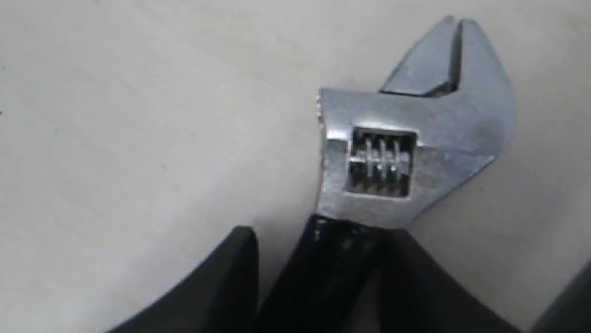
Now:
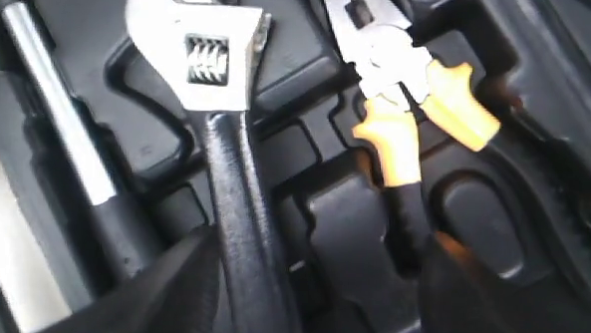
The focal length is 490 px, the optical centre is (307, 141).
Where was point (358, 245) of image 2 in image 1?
out of view
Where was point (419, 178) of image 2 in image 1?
out of view
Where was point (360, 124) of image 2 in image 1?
out of view
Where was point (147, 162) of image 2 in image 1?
out of view
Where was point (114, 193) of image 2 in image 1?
out of view
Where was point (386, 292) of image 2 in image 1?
out of view
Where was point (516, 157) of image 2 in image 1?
out of view
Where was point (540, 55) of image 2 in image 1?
out of view
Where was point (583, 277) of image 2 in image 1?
out of view
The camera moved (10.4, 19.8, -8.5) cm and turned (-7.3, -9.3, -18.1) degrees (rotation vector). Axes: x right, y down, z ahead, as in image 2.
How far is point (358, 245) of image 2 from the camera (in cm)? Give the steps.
Match in image 1: out of view, so can't triangulate
Estimated depth ~ 16.9 cm
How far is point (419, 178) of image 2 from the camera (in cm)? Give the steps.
Match in image 1: out of view, so can't triangulate
Estimated depth ~ 17.6 cm
